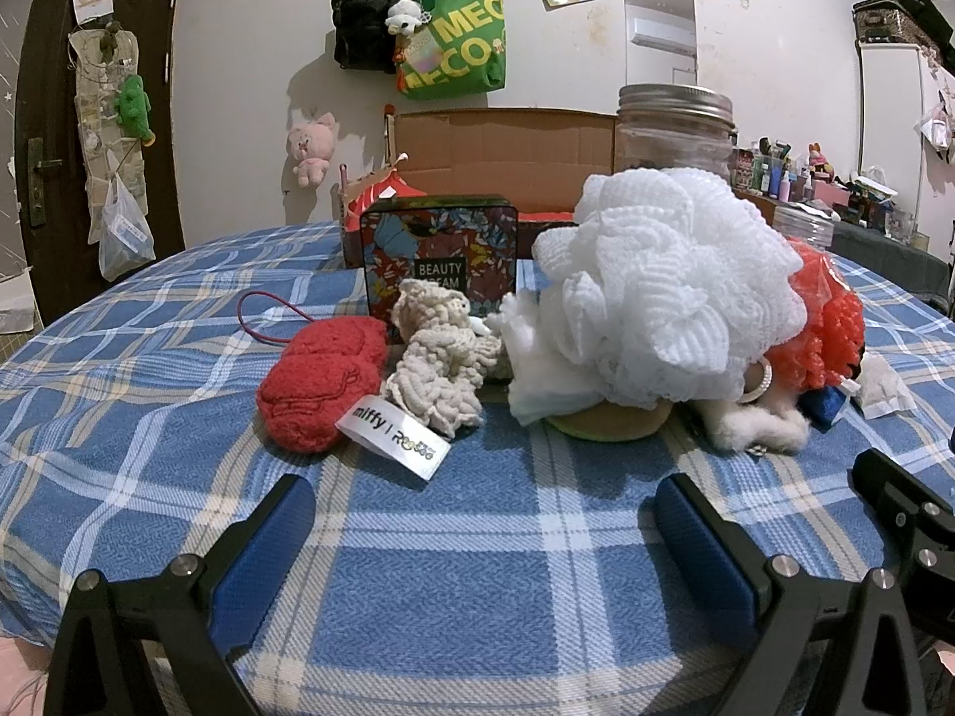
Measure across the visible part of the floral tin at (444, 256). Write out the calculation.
Real span ≈ 6.7 cm
Opposite edges: (362, 259), (515, 254)
Span in pixels = sqrt((515 - 362)^2 + (259 - 254)^2) = 153 px
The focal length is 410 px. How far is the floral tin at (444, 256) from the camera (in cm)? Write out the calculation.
Depth = focal length * real span / span in pixels = 410 * 6.7 / 153 = 18.0 cm
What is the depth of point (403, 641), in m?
0.073
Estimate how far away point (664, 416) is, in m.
0.135
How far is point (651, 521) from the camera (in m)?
0.102
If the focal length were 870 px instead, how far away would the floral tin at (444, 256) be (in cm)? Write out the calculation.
Depth = focal length * real span / span in pixels = 870 * 6.7 / 153 = 38.1 cm
